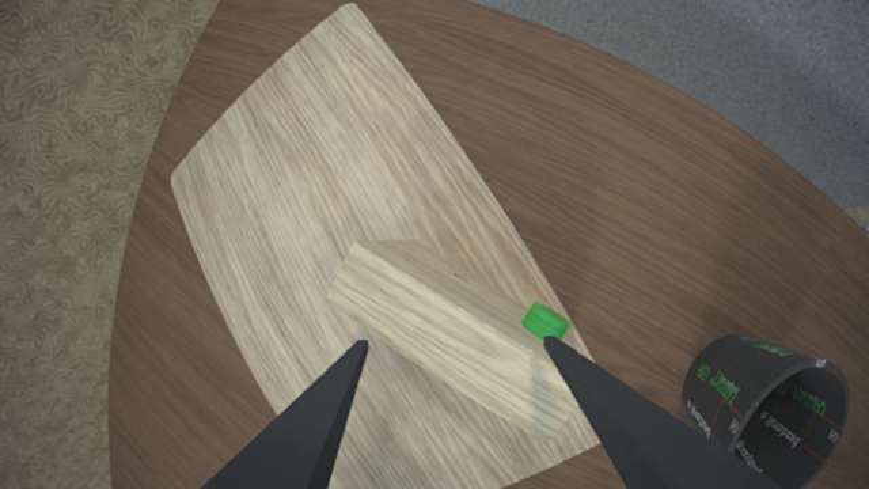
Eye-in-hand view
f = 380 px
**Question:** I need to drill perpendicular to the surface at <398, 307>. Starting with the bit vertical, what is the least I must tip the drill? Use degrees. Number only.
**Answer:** 0

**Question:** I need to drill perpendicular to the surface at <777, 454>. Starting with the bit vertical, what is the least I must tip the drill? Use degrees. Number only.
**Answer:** 86

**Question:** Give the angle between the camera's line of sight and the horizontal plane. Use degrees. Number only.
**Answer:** 75

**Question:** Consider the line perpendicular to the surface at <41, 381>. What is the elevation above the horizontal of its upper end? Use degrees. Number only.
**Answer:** 0

